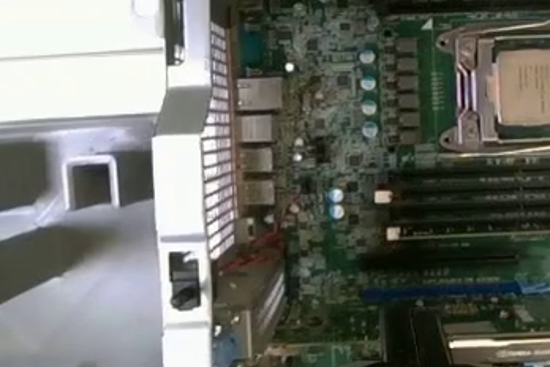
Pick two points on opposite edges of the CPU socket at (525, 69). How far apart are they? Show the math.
True size: about 7.3 cm
Edge pixels: (524, 22), (528, 152)
Apparent size = sqrt((528 - 524)^2 + (152 - 22)^2) = 130 px
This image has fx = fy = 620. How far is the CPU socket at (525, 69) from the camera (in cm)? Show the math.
Depth = focal length * true size / apparent size = 620 * 7.3 / 130 = 34.8 cm
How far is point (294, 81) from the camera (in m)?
0.357
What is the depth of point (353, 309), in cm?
33.3
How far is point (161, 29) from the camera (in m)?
0.223
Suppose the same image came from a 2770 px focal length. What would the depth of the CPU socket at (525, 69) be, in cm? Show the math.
Depth = focal length * true size / apparent size = 2770 * 7.3 / 130 = 155.5 cm
